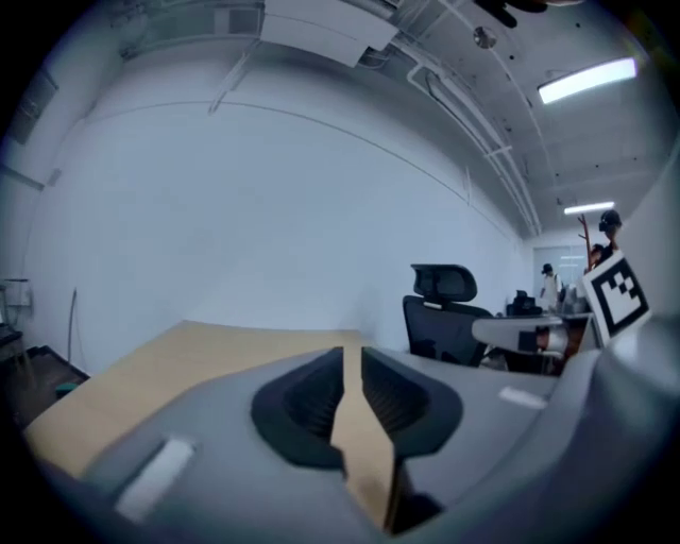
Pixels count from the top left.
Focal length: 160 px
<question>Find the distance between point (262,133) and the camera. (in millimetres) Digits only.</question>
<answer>742</answer>
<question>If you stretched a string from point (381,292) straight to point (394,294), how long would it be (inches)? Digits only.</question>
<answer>4.4</answer>
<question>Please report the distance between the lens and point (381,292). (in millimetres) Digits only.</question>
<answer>1043</answer>
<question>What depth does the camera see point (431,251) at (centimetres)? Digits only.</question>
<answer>125.7</answer>
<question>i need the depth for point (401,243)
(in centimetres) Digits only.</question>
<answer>111.9</answer>
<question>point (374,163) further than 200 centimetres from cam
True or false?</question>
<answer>False</answer>
